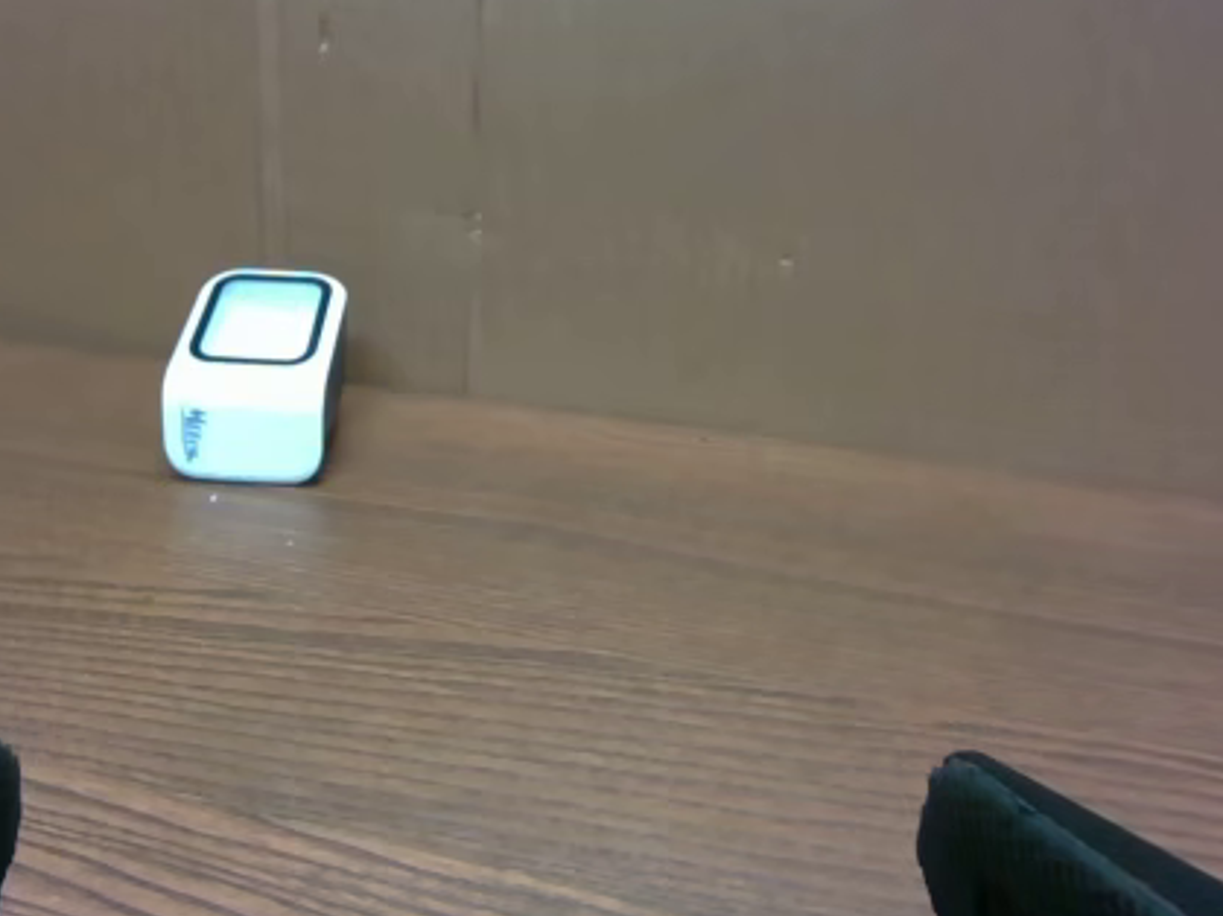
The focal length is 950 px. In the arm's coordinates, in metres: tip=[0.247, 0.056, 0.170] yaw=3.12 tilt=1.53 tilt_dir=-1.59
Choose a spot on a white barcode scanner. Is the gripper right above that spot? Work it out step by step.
White barcode scanner: pixel (255, 374)
Spot straight below the gripper: below the picture
Gap right in the picture ≈ -0.119 m
Gap up in the picture ≈ 0.414 m
Picture right, in the arm's axes = (cos(yaw), sin(yaw)) = (cos(3.12), sin(3.12)) = (-1.000, 0.022)
Picture up, in the arm's axes = (-sin(yaw), cos(yaw)) = (-0.022, -1.000)
Move = gap right × picture right + gap up × picture up = -0.119 × (-1.000, 0.022) + 0.414 × (-0.022, -1.000) = (0.110, -0.417) m
Target = tip + move = (0.247, 0.056) + (0.110, -0.417) = (0.357, -0.361) m
Distance to move = √(0.110² + (-0.417)²) = 0.431 m
Lined up (within 0.02 m)? 0.431 ≥ 0.02, so no
